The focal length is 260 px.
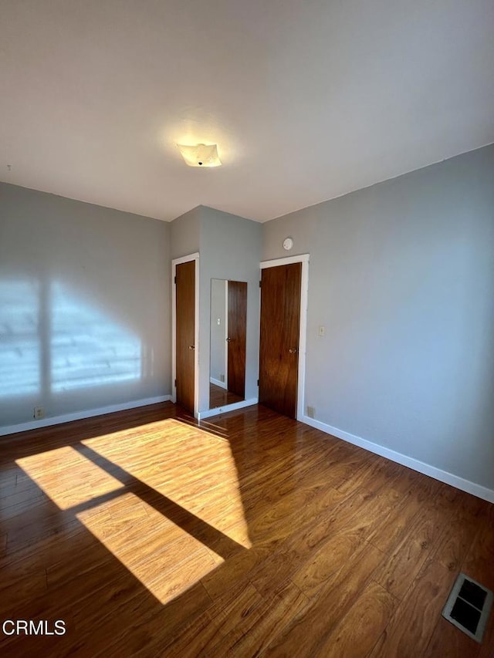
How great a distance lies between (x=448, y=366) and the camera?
2.16 metres

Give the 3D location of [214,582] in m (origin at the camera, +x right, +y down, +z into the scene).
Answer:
(-0.17, 1.32, 1.37)

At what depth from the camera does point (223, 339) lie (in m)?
4.03

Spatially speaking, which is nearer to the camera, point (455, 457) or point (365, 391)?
point (455, 457)

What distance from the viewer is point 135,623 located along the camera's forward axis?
119 cm

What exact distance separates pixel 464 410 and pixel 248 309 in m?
2.56

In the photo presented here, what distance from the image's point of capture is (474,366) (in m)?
2.03

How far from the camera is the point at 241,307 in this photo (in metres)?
3.78

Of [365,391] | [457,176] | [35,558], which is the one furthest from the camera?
[365,391]

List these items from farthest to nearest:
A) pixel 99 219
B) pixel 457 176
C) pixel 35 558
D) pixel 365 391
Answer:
1. pixel 99 219
2. pixel 365 391
3. pixel 457 176
4. pixel 35 558

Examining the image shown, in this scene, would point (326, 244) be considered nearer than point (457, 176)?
No

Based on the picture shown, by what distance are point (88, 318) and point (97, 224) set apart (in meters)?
1.16

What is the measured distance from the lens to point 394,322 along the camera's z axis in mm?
2459

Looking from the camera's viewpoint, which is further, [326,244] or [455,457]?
[326,244]

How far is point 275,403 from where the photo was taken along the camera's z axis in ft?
12.1

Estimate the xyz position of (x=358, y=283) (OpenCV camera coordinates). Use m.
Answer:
(1.15, -0.47, 2.72)

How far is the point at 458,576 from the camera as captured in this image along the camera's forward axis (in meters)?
1.45

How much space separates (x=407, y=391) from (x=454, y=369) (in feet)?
1.36

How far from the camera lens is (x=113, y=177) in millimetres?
2537

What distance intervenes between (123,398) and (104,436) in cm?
78

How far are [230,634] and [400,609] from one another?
0.83 m

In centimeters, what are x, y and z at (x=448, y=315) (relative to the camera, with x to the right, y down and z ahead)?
(164, -11, 213)

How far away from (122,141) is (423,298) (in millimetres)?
2714
